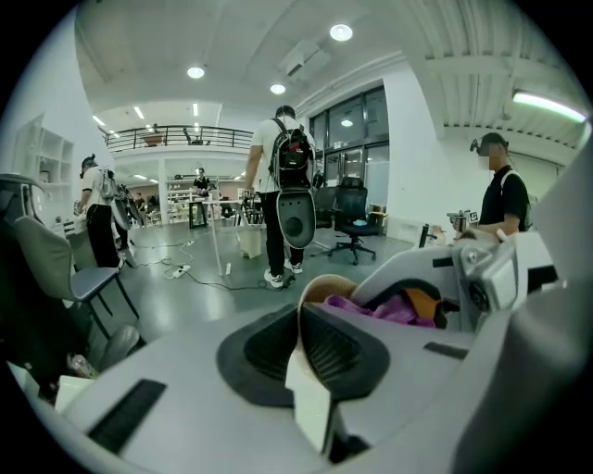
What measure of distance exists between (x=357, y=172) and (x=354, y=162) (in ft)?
1.166

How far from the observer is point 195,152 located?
348.2 centimetres

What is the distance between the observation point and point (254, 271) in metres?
1.386

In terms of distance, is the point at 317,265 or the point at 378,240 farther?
the point at 378,240

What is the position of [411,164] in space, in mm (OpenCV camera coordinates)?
(2584, -1582, 2404)

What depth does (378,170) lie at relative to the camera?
3.437m

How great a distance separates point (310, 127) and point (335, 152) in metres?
1.850

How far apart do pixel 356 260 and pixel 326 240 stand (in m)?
0.932

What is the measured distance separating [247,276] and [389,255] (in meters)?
2.011

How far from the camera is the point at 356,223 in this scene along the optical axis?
1.788 meters

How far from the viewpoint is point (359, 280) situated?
50.96 inches

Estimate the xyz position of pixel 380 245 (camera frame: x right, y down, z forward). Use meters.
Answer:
(1.517, 0.209, 2.308)

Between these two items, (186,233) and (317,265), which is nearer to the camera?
(317,265)

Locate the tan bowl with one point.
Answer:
(324, 284)

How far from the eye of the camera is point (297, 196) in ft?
3.021

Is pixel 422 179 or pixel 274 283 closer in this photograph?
pixel 274 283

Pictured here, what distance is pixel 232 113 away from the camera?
3.990 metres

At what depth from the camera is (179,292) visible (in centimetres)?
93.5
